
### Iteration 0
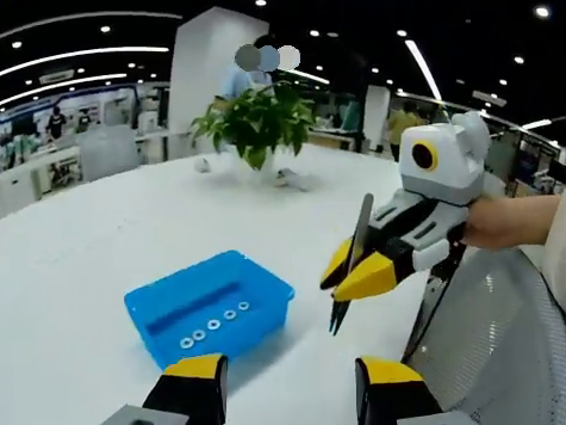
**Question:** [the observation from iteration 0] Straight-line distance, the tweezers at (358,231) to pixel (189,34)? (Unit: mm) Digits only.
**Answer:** 3815


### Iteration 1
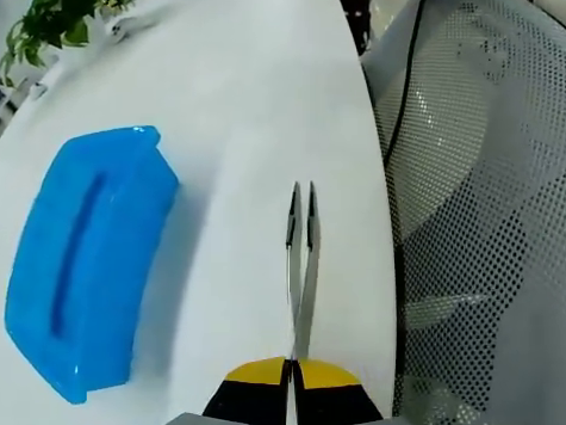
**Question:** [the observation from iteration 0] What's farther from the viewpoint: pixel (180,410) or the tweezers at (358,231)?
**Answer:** tweezers at (358,231)

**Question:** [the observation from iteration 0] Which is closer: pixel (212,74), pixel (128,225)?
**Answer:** pixel (128,225)

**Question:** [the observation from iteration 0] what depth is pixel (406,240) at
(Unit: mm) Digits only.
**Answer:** 176

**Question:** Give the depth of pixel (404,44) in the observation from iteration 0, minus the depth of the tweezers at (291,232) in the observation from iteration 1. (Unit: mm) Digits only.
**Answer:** 2962

